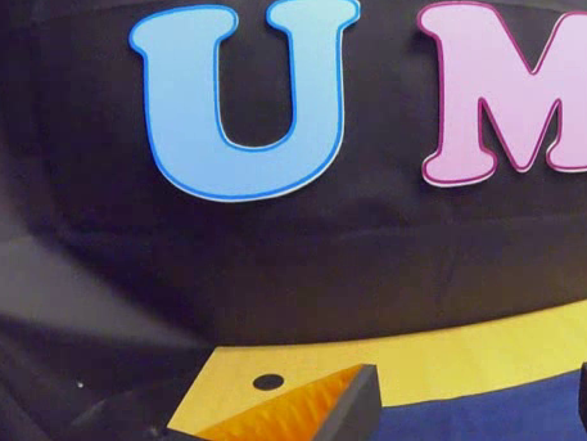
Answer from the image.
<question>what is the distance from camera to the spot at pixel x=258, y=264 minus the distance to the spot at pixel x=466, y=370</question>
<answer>9.2 cm</answer>
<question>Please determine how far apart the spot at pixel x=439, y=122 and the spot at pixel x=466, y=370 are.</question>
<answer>37.7 cm</answer>
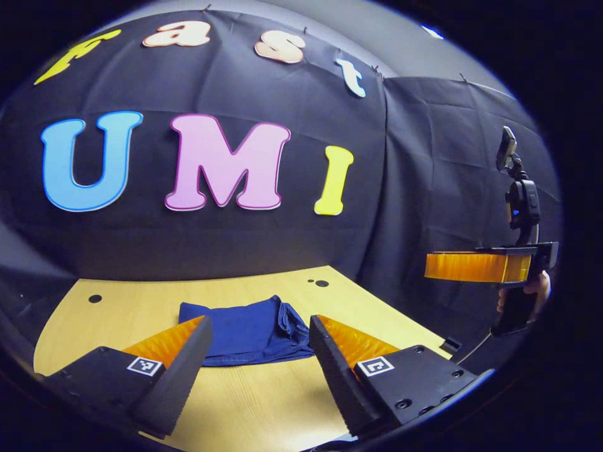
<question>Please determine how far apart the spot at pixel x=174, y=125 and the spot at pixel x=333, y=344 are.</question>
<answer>56.4 cm</answer>
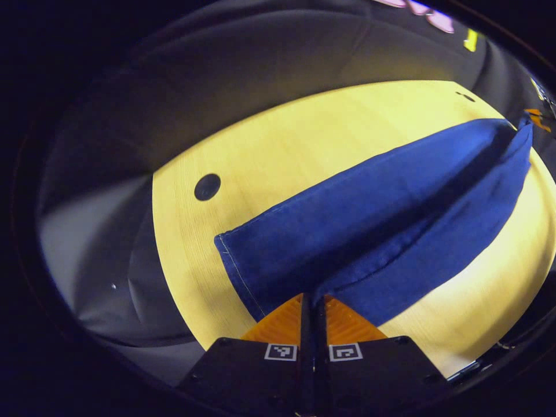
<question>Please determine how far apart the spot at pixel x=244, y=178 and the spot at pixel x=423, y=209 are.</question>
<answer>23.7 cm</answer>
